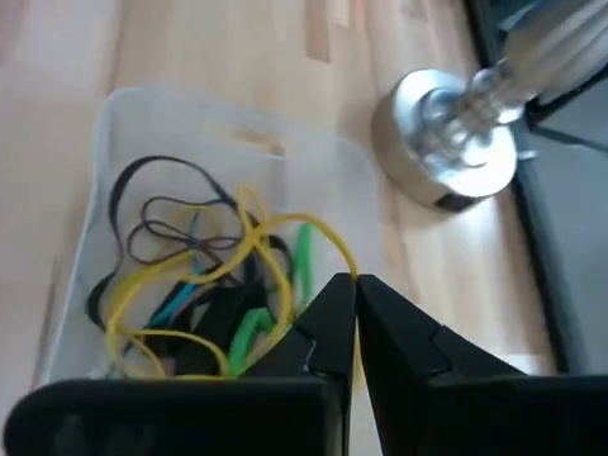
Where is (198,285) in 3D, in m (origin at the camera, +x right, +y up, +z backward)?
(-0.057, -0.031, -0.226)

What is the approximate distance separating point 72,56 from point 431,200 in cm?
27.7

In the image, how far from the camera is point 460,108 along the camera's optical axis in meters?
0.316

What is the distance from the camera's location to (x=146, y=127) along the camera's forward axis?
0.275 metres

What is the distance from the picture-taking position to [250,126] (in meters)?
0.307

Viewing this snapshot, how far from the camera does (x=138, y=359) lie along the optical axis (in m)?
0.219

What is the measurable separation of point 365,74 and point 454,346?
0.349m

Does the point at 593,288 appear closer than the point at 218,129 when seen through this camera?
No

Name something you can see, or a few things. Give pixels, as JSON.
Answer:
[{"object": "yellow band", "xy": [245, 248]}]

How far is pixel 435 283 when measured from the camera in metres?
0.319

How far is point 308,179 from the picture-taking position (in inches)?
12.17

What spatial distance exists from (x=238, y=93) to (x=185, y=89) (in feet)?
0.127

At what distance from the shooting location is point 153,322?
0.214 meters

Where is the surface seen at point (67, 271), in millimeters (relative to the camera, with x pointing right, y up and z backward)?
(-127, -23, -227)

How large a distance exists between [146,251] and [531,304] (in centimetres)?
31.3

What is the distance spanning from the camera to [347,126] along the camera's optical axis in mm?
343

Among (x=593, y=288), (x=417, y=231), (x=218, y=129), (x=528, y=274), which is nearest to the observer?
(x=218, y=129)

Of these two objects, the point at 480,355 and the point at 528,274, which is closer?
the point at 480,355
